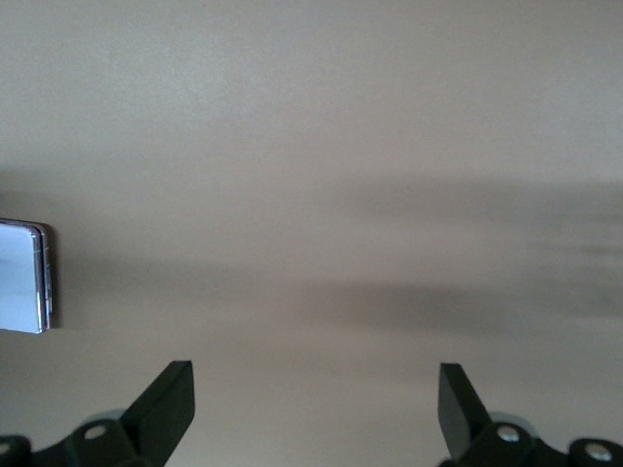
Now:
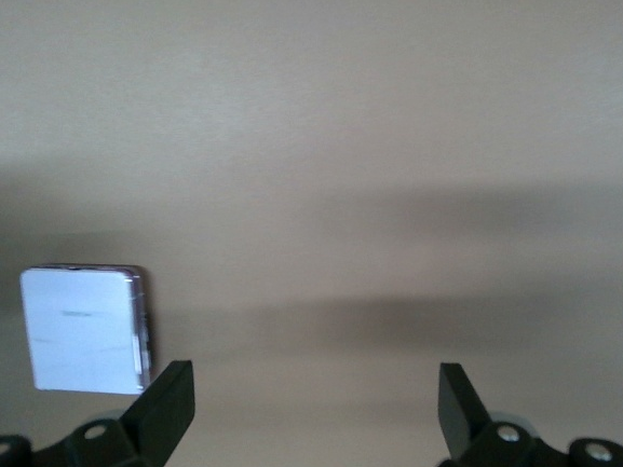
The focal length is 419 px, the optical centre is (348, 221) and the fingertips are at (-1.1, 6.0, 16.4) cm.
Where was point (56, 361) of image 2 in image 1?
out of view
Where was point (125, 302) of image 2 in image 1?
[30, 254]
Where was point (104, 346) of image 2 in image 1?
[8, 290]
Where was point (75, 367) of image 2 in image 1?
out of view
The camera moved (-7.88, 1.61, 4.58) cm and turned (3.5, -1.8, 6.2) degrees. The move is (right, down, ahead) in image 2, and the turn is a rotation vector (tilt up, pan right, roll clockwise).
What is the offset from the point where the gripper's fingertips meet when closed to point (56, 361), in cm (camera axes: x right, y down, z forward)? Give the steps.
In image 1: out of view, so can't triangulate
Depth by eye ~ 27.2 cm
Right of the camera ~ -19.2 cm
Down from the camera ~ 9.2 cm
Offset = (right, down, depth) - fingertips = (-19.2, 9.2, 27.2) - (-1.1, 6.0, 16.4) = (-18.1, 3.2, 10.8) cm
Between the fingers? no
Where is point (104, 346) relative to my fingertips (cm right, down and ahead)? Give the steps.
In image 1: (8, 290)
Lens distortion: small
Without the rotation = (8, 290) rotated by (-3.5, 1.8, -6.2) degrees = (35, 350)
Disparity in x = 35 - 104 = -69 px
Pixels from centre = 35 - 348 = -313 px
Depth = (focal length * move right - pixels from centre * move ahead) / disparity = (419 * (-7.88) - (-313) * 4.58) / (-69) = (-3301.72 - (-1433.54)) / (-69) = -1868.18 / (-69) = 27.1 cm
Right of the camera ~ -16.0 cm
Down from the camera ~ 8.2 cm
Offset = (right, down, depth) - fingertips = (-16.0, 8.2, 27.1) - (-1.1, 6.0, 16.4) = (-14.9, 2.2, 10.7) cm
Between the fingers? no
